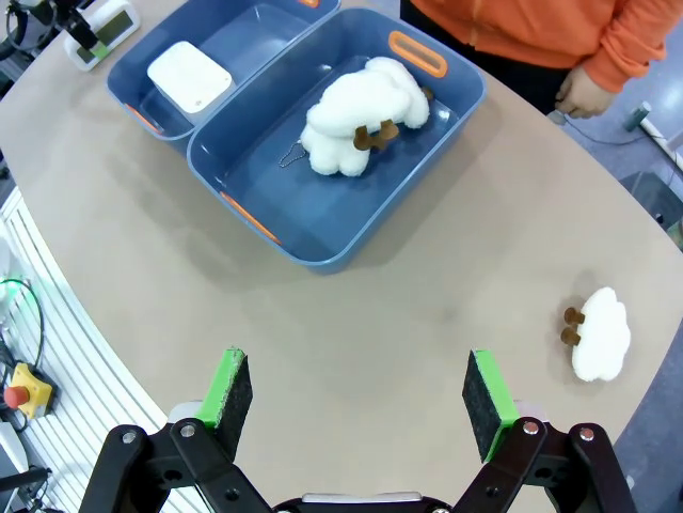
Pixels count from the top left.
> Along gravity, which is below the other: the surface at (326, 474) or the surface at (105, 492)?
the surface at (326, 474)
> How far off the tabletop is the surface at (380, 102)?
0.080 meters
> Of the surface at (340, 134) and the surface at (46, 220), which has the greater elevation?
the surface at (340, 134)
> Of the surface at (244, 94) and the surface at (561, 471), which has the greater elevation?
the surface at (561, 471)
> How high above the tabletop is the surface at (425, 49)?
0.076 meters
